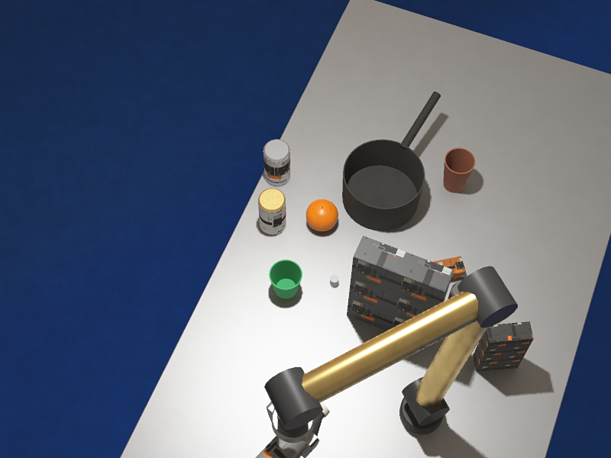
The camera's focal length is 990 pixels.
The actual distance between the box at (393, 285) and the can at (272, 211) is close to 1.3 feet.
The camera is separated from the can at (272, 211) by 7.7 feet.
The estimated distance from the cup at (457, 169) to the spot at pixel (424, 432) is 2.3 feet.
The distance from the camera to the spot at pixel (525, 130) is 8.6 feet.
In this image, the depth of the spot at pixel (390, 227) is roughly 8.0 feet.
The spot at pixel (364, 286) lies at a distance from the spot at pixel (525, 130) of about 2.4 feet.
